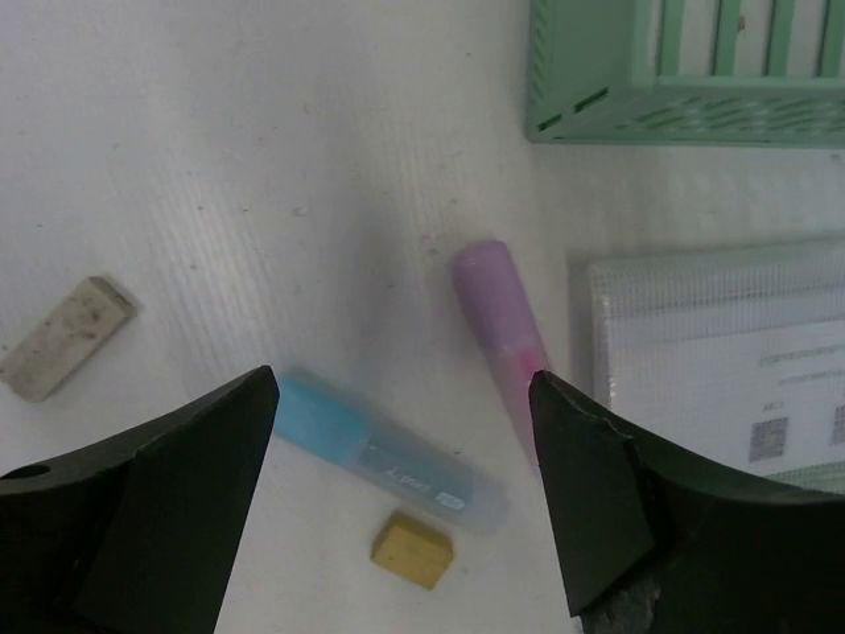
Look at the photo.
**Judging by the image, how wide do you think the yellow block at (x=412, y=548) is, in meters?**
About 0.035 meters, judging by the image.

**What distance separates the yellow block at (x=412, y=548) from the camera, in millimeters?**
230 millimeters or so.

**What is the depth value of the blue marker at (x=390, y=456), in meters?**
The camera is 0.217 meters from the blue marker at (x=390, y=456).

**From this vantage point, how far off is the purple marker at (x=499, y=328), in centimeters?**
Depth: 21.3 centimeters.

